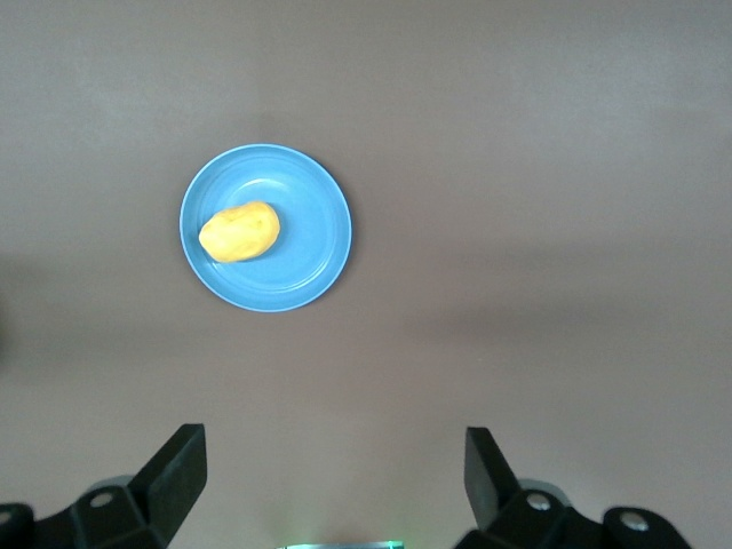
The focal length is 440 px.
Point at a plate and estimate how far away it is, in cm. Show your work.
Location: (293, 273)
Edges: (180, 228), (351, 228)
Size in the image = 351 − 180 = 171 px
Physical size ≈ 19.9 cm
Distance from the camera = focal length × physical size / size in the image = 440 × 19.9 / 171 = 51.2 cm
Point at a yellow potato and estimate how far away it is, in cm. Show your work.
Location: (240, 233)
Edges: (201, 244), (278, 222)
Size in the image = √((278 − 201)² + (244 − 222)²) = 80 px
Physical size ≈ 8.9 cm
Distance from the camera = focal length × physical size / size in the image = 440 × 8.9 / 80 = 49.0 cm
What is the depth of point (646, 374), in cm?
60.7
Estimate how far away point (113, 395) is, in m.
0.586
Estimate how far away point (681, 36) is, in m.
0.502
